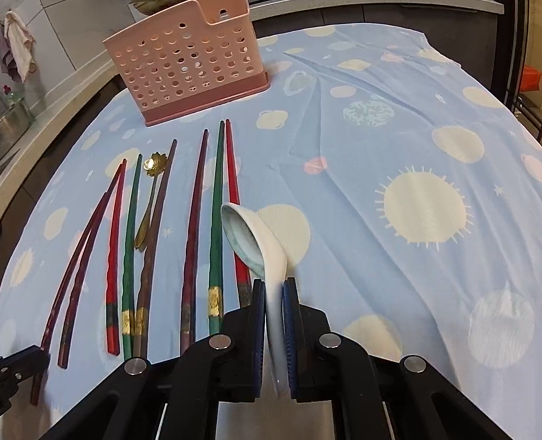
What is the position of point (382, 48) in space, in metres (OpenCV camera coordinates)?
(0.175, -0.271, 0.345)

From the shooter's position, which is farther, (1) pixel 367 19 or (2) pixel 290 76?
(1) pixel 367 19

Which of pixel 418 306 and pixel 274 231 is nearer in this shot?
pixel 418 306

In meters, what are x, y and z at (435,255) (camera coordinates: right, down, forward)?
(0.097, 0.021, 0.141)

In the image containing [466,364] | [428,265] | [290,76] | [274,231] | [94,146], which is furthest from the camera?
[94,146]

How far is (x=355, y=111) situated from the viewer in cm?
24.5

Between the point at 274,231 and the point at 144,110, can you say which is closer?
the point at 274,231

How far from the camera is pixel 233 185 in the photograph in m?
0.22

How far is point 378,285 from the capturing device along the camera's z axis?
14.1 cm

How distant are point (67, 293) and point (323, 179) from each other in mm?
244

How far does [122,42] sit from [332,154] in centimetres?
28.2

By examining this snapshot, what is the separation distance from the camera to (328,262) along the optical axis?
15.8cm

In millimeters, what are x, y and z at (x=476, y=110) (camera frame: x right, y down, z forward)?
(215, -115, 211)

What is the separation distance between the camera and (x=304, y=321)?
8.3cm

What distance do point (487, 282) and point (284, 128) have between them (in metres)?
0.21

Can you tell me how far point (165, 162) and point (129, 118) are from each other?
0.21 metres

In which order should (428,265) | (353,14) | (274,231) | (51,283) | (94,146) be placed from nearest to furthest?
(428,265), (274,231), (51,283), (94,146), (353,14)

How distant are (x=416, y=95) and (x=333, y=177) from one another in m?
0.16

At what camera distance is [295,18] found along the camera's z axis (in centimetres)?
60.4

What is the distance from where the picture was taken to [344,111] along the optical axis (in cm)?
24.8

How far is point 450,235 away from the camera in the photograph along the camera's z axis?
0.14 m

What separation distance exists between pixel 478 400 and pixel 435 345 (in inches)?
1.66

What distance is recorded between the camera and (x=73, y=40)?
2.028 ft
